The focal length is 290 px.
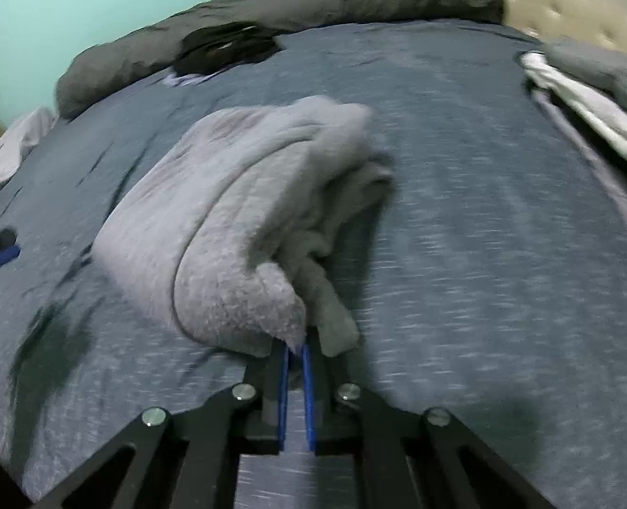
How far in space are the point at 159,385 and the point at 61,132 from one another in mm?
1223

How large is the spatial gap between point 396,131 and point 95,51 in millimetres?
1263

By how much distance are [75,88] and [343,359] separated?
4.344ft

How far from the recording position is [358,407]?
0.238 feet

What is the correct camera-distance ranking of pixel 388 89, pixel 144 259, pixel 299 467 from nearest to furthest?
1. pixel 299 467
2. pixel 144 259
3. pixel 388 89

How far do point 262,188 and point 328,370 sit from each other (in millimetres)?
99

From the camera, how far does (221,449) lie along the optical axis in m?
0.06

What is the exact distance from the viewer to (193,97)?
529 mm

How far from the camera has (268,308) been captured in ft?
0.37

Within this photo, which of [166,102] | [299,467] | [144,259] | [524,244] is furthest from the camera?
[166,102]

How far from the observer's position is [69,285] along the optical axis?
26.7 cm

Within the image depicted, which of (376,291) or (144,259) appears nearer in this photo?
(144,259)

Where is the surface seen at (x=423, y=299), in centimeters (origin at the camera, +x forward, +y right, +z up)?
(17.6, 7.1, -2.8)

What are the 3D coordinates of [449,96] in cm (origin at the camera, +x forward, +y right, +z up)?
(34.4, 20.4, 23.2)

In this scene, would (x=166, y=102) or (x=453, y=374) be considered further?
(x=166, y=102)

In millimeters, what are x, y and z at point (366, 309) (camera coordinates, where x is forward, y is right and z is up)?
(181, 34, -35)

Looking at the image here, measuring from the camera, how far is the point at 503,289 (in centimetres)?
16.4

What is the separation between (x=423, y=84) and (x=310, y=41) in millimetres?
435

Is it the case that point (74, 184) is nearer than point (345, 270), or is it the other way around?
point (345, 270)

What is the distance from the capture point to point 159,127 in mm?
464

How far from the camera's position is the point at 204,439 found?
0.188 feet

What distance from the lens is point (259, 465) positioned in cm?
12.6

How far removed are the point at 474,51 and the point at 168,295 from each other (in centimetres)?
72.8
